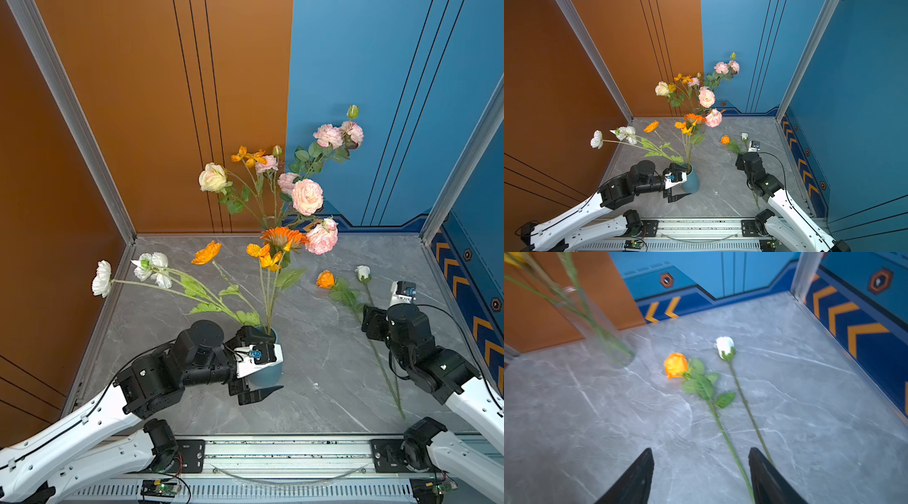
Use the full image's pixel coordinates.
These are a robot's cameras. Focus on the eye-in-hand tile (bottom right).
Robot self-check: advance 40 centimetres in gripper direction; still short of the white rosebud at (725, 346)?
No.

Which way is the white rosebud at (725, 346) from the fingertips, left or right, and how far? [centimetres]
6.5 centimetres right.

